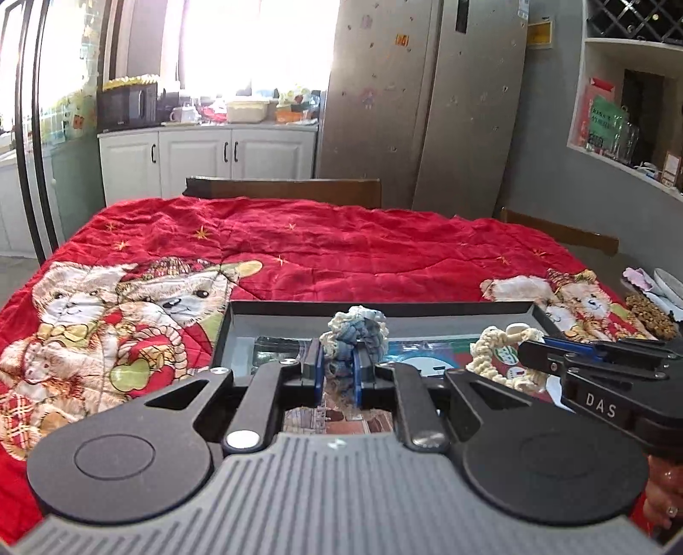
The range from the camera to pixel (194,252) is 15.2 inches.
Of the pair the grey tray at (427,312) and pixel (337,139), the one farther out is pixel (337,139).
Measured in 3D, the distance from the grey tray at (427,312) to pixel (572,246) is 25.1 inches.
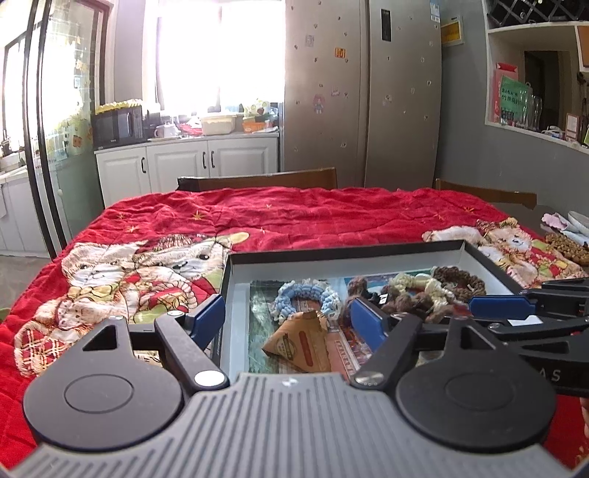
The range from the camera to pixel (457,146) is 51.3 inches.
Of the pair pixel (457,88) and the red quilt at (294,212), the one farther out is pixel (457,88).
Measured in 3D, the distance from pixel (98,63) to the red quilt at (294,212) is 90.7 inches.
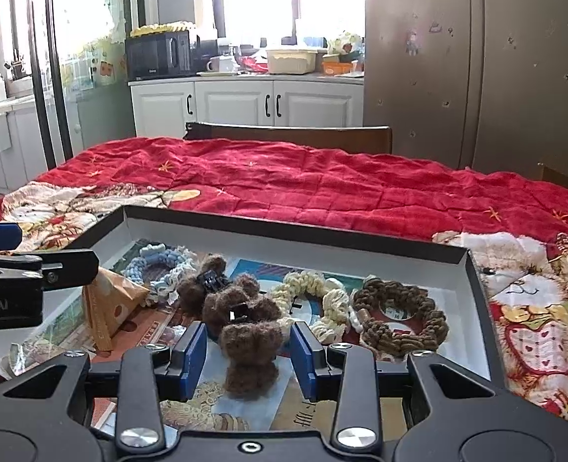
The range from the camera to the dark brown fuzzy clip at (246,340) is 7.1 inches.
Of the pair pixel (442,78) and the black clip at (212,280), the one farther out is pixel (442,78).
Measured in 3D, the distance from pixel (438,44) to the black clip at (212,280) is 50.4 inches.
